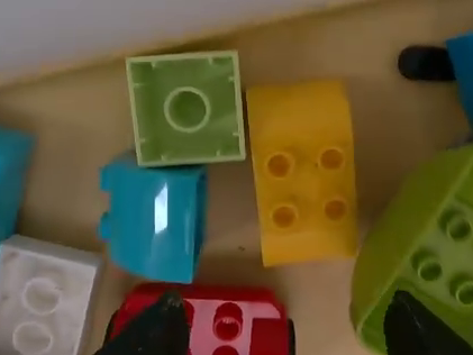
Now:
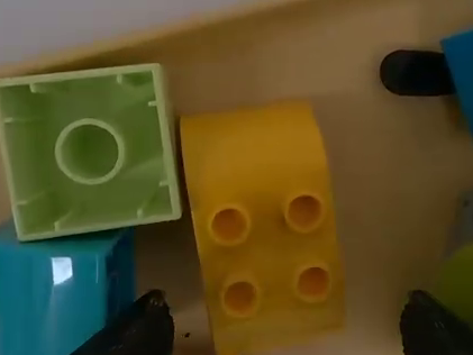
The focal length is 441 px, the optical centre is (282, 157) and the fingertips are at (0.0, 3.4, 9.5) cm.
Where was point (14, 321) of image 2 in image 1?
[132, 221]
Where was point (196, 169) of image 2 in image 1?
[257, 125]
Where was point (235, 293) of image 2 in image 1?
[280, 215]
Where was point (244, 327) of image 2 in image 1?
[285, 240]
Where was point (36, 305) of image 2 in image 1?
[147, 211]
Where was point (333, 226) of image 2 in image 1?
[351, 172]
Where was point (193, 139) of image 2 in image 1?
[256, 105]
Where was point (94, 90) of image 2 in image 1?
[192, 67]
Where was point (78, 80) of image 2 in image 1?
[182, 60]
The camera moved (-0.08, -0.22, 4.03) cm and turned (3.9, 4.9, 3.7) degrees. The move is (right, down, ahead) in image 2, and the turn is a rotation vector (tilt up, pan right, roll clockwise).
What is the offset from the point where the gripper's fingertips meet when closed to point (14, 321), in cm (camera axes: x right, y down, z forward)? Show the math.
In image 1: (132, 221)
Lens distortion: small
Without the rotation = (132, 221) rotated by (-3.9, -4.9, -3.7) degrees = (92, 266)
Disparity in x = 92 - 14 = 78 px
Pixels from centre = 92 - 282 = -190 px
Depth = (focal length * move right - pixels from centre * move ahead) / disparity = (441 * (-0.08) - (-190) * 4.03) / 78 = (-35.28 - (-765.7)) / 78 = 730.42 / 78 = 9.4 cm
Right of the camera ≈ -5.8 cm
Down from the camera ≈ 3.6 cm
From the fingertips = (right, down, depth) - fingertips = (-5.8, 3.6, 9.4) - (0.0, 3.4, 9.5) = (-5.8, 0.2, -0.1) cm
Between the fingers? no
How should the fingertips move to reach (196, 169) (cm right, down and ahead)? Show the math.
In image 1: (257, 125)
Lens distortion: small
Without the rotation = (257, 125) rotated by (-3.9, -4.9, -3.7) degrees = (218, 158)
Disparity in x = 218 - 196 = 22 px
Pixels from centre = 218 - 282 = -64 px
Depth = (focal length * move right - pixels from centre * move ahead) / disparity = (441 * (-0.08) - (-64) * 4.03) / 22 = (-35.28 - (-257.92)) / 22 = 222.64 / 22 = 10.1 cm
Right of the camera = (x - centre x) * depth / focal length = (196 - 282) * 10.1 / 441 = -2.0 cm
Down from the camera = (y - centre y) * depth / focal length = (169 - 157) * 10.1 / 441 = 0.3 cm
From the fingertips = (right, down, depth) - fingertips = (-2.0, 0.3, 10.1) - (0.0, 3.4, 9.5) = (-2.0, -3.1, 0.6) cm
Between the fingers? no
